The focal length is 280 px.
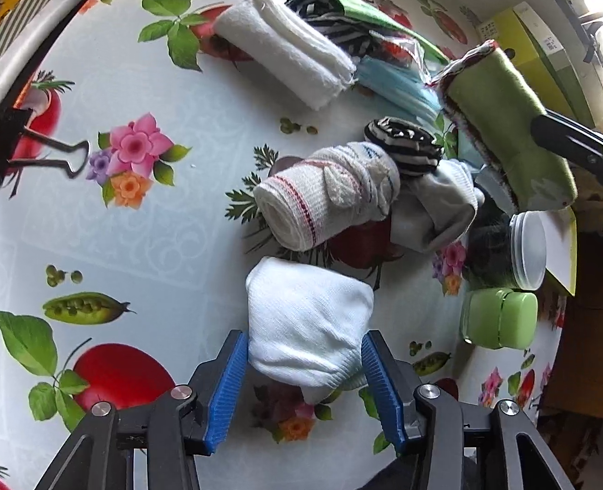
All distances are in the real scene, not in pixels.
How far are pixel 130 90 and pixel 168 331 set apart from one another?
0.147 meters

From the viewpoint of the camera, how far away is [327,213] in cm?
13.1

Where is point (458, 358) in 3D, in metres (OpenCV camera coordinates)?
(0.145, 0.102, 0.215)

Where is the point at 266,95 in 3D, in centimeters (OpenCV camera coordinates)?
(-2.3, -9.8, 16.5)

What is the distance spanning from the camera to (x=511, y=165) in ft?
0.432

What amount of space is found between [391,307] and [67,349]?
0.210m

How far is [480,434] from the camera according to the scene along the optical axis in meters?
0.057

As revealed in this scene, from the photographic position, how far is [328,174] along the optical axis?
13.0 centimetres

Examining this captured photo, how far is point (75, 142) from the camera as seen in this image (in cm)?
11.8

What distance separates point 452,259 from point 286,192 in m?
0.166

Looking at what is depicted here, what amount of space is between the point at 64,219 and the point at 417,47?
0.254 m

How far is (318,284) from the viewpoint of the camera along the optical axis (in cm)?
12.9

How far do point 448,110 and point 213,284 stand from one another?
0.164 metres

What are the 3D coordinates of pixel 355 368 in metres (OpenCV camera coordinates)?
(0.026, 0.058, 0.124)

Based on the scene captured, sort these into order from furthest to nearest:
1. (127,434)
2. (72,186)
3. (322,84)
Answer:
(322,84) → (72,186) → (127,434)

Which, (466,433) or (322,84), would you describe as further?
(322,84)

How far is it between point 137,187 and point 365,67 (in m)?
0.171

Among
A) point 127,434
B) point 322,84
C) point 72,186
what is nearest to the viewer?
point 127,434

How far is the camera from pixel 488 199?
214 mm

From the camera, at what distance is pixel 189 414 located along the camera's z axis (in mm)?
67

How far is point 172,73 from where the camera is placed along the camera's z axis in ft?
0.468

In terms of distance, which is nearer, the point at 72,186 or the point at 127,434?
the point at 127,434

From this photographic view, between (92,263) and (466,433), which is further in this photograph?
(92,263)
